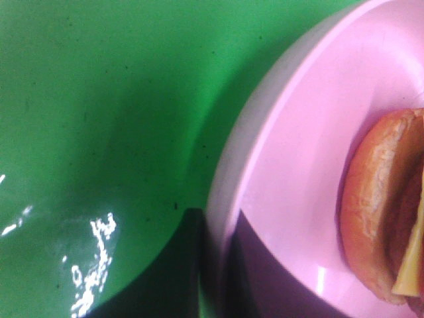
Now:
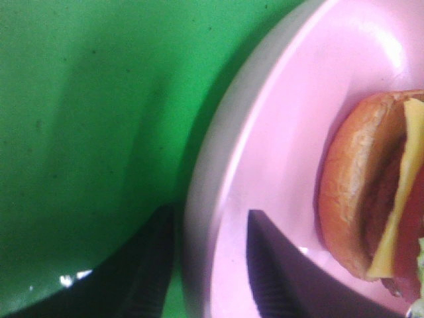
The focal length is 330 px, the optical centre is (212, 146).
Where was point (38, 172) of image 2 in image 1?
[71, 155]
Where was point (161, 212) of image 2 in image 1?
on the gripper
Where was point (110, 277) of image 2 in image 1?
on the gripper
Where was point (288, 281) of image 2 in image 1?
on the gripper
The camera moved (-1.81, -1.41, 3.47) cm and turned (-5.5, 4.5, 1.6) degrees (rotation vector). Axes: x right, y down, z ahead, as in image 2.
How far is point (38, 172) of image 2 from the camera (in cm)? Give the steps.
In image 1: (71, 155)
Lens distortion: small
With the camera's turn undone = (71, 155) rotated by (5.5, -4.5, -1.6) degrees = (39, 127)
Disparity in y = 127 - 172 = -45 px
Pixels from centre = 127 - 146 = -19 px
Depth = (focal length * move down - pixels from centre * move ahead) / disparity = (330 * (-1.41) - (-19) * 3.47) / (-45) = (-465.3 - (-65.93)) / (-45) = -399.37 / (-45) = 8.9 cm
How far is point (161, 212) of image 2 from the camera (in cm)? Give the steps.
In image 1: it moves with the camera, so can't triangulate
Depth by eye ~ 10.9 cm
